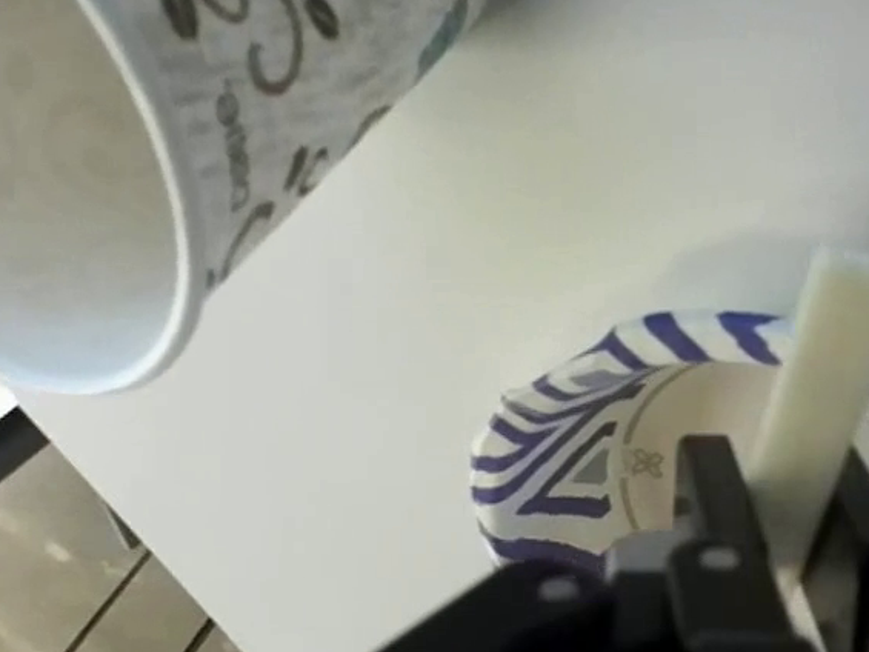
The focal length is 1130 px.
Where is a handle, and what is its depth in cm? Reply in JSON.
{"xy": [825, 379], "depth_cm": 14.6}
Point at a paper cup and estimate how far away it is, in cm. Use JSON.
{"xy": [303, 8], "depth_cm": 16.4}
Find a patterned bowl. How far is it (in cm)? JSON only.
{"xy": [551, 471], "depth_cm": 27.7}
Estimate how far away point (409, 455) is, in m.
0.33
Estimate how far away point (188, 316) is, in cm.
15.4
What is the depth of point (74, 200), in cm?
20.6
